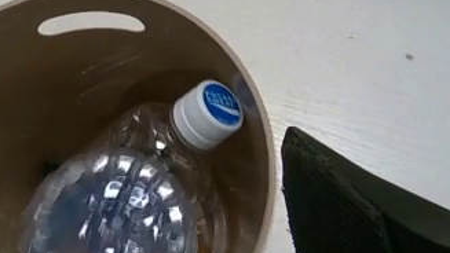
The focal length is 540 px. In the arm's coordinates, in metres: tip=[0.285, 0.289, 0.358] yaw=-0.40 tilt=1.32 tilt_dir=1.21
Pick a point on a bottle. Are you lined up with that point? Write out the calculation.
Bottle: at (120, 222)
Spot straight below the gripper: (161, 192)
Error right in the image ≈ -0.016 m
Error up in the image ≈ -0.011 m
Image right, in the arm's axes = (cos(yaw), sin(yaw)) = (cos(-0.40), sin(-0.40)) = (0.921, -0.389)
Image up, in the arm's axes = (-sin(yaw), cos(yaw)) = (0.389, 0.921)
Move = error right × image right + error up × image up = -0.016 × (0.921, -0.389) + (-0.011) × (0.389, 0.921) = (-0.019, -0.004) m
New position = tip + move = (0.285, 0.289) + (-0.019, -0.004) = (0.266, 0.285) m
Distance to move = √((-0.019)² + (-0.004)²) = 0.019 m
Lined up (within 0.02 m)? 0.019 < 0.02, so yes
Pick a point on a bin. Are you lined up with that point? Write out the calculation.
Bin: at (40, 92)
Spot straight below the gripper: (161, 192)
Error right in the image ≈ -0.093 m
Error up in the image ≈ 0.092 m
Image right, in the arm's axes = (cos(yaw), sin(yaw)) = (cos(-0.40), sin(-0.40)) = (0.921, -0.389)
Image up, in the arm's axes = (-sin(yaw), cos(yaw)) = (0.389, 0.921)
Move = error right × image right + error up × image up = -0.093 × (0.921, -0.389) + 0.092 × (0.389, 0.921) = (-0.050, 0.121) m
New position = tip + move = (0.285, 0.289) + (-0.050, 0.121) = (0.235, 0.410) m
Distance to move = √((-0.050)² + 0.121²) = 0.131 m
Lined up (within 0.02 m)? 0.131 ≥ 0.02, so no
